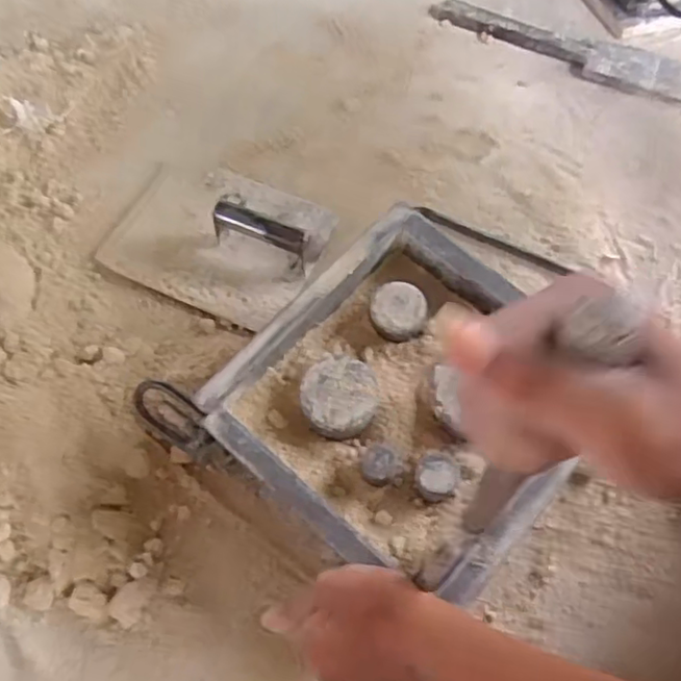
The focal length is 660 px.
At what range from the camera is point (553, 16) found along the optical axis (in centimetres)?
84.4

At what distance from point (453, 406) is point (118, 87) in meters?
0.552

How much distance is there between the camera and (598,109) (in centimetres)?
78.7

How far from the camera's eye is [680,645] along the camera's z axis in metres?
0.538

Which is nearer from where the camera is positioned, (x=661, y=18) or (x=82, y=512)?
(x=82, y=512)

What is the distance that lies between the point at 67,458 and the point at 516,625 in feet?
1.297

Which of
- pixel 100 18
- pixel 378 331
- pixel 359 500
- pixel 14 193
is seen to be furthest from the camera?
pixel 100 18

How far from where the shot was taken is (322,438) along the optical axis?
0.502 m

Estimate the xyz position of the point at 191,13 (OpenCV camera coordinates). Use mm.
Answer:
(-184, -403, 818)

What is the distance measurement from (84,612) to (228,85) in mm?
581

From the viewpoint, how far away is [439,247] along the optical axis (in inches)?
21.17

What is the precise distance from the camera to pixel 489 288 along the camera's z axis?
20.69 inches

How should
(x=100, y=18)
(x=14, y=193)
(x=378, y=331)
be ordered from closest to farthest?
(x=378, y=331) < (x=14, y=193) < (x=100, y=18)

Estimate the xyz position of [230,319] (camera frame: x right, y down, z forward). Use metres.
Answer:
(-0.106, -0.021, 0.639)

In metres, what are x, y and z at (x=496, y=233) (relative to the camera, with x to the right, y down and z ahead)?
(0.166, -0.114, 0.707)

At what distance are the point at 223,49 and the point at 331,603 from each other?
65.8 centimetres

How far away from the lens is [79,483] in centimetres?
54.7

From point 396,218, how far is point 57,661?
1.441ft

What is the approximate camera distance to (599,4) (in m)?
0.856

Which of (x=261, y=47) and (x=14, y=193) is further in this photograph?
(x=261, y=47)

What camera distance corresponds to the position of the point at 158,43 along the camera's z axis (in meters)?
0.796

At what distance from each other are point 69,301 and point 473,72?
54.2 centimetres
